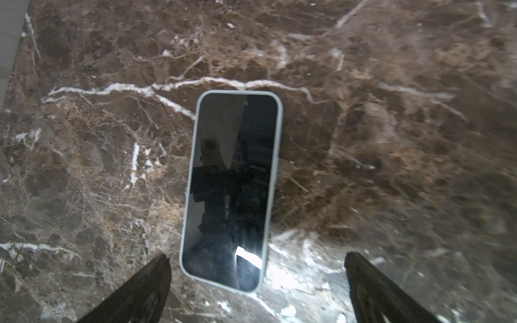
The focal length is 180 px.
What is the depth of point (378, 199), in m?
0.132
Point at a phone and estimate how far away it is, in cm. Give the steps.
Pixel: (237, 127)
Opposite edges: (187, 183), (274, 194)
Span in the image = sqrt((274 - 187)^2 + (194 - 183)^2) = 88 px
Physical span: about 7.5 cm
Distance from the camera = focal length * physical span / span in the image = 180 * 7.5 / 88 = 15.3 cm
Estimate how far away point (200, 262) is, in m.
0.151
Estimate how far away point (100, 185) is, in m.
0.191
